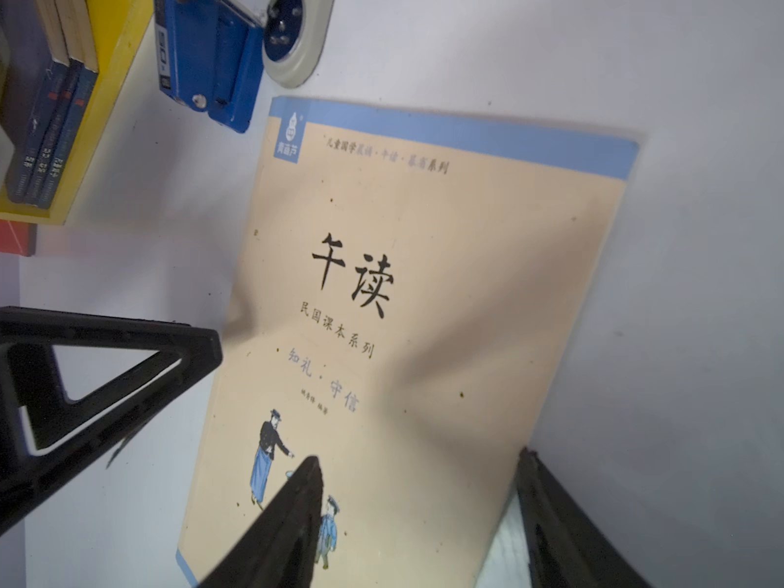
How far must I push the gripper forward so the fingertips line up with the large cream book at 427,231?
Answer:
1.6in.
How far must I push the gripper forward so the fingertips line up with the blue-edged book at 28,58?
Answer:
9.9in.
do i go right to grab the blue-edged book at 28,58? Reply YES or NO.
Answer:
NO.
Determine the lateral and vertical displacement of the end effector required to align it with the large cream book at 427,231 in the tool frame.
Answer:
Right 0.1in; up 2.2in.
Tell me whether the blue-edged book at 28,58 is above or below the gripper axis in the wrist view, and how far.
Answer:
Up 4.9in.
